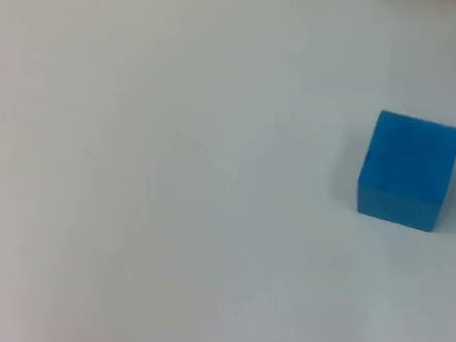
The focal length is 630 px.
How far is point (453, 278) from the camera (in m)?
0.38
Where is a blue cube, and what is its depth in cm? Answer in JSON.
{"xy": [404, 179], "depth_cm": 35.0}
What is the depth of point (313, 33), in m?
0.45
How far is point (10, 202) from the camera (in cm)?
41.1
